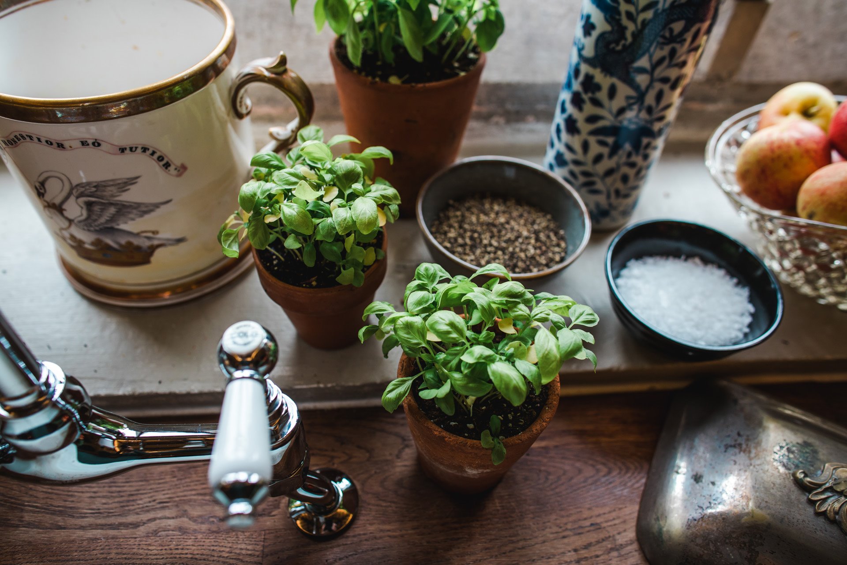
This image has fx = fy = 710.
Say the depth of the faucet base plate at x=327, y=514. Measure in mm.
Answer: 443
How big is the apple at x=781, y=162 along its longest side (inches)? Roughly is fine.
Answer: 3
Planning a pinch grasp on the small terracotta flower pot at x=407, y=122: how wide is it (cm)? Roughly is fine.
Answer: 12
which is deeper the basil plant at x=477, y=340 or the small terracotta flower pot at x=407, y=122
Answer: small terracotta flower pot
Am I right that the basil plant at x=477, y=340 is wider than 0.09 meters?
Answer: yes
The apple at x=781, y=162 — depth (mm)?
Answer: 519
